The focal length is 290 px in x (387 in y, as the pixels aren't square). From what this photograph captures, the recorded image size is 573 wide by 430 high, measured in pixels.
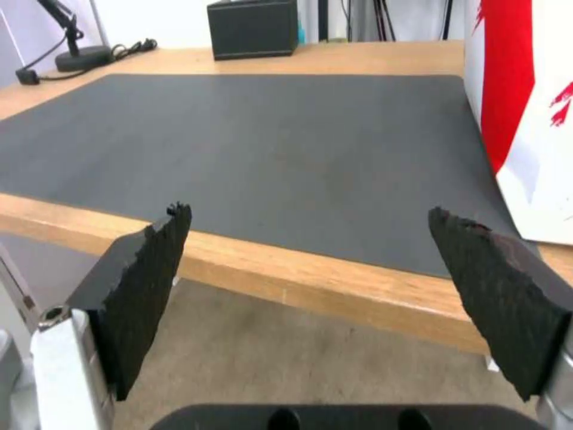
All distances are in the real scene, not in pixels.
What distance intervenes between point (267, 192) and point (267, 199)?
11mm

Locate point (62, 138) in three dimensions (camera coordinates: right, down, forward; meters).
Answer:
(-0.377, -0.101, 0.488)

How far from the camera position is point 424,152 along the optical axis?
36.5 centimetres

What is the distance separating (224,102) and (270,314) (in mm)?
824

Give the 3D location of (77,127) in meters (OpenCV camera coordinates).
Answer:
(-0.373, -0.120, 0.516)

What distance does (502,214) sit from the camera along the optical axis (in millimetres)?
277

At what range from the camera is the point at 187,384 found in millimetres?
1047

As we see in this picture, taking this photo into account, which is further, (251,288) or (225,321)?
(225,321)

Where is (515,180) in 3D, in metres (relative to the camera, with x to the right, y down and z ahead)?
(0.184, -0.023, 0.236)

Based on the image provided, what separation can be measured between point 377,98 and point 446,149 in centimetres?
16.2

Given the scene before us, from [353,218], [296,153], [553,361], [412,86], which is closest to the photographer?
[553,361]

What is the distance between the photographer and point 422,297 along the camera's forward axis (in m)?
0.228

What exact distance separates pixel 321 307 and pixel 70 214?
0.305 m

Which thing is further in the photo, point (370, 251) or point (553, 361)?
point (370, 251)

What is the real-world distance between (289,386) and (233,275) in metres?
0.849

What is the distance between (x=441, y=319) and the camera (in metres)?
0.222

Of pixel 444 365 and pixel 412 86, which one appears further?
pixel 444 365

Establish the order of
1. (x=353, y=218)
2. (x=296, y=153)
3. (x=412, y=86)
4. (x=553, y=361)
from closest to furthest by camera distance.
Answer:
1. (x=553, y=361)
2. (x=353, y=218)
3. (x=296, y=153)
4. (x=412, y=86)

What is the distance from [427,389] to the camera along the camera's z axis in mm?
977

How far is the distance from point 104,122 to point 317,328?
0.905 meters

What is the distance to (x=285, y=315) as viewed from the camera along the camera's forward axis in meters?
1.213

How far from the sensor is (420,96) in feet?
1.597

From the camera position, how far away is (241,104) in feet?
1.725
